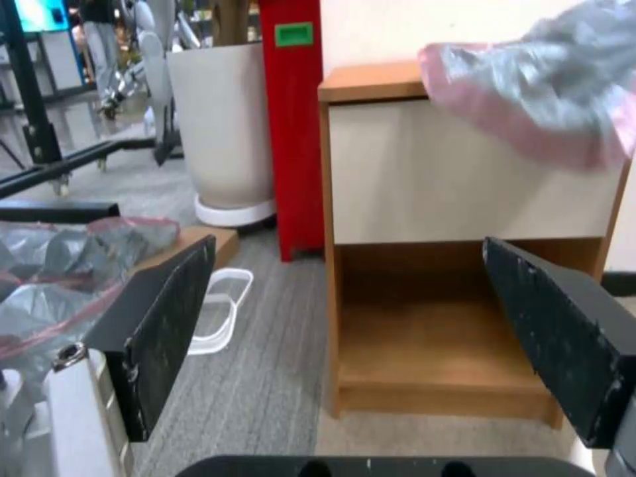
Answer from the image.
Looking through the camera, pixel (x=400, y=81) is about 39 cm away.
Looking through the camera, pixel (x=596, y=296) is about 8 cm away.
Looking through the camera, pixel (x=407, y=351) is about 61 cm away.
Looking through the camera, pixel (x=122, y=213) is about 149 cm away.
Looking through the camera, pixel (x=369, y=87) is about 39 cm away.
